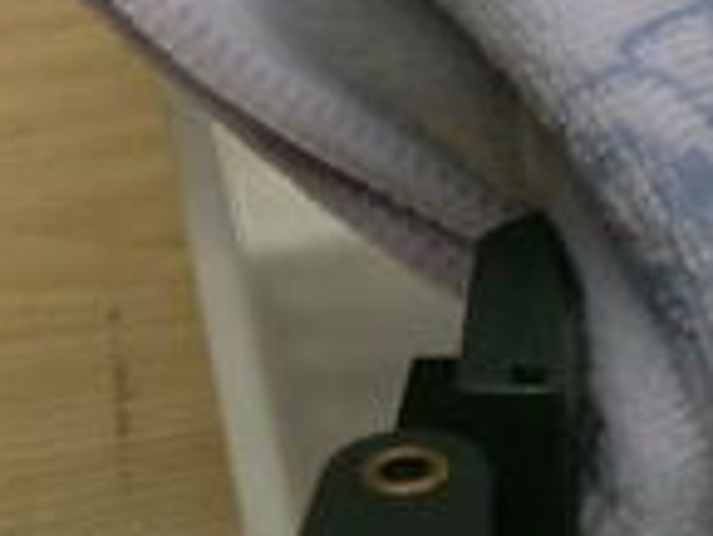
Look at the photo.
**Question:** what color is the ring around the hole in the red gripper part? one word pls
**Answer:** Gold, though the gripper part is black, not red.

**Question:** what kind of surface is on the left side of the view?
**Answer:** light wood-grain surface

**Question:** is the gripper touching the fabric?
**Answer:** yes, looks like it

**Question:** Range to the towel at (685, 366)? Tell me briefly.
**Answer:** 85 mm, roughly.

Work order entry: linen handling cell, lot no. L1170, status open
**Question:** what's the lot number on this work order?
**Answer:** The lot number is L1170.

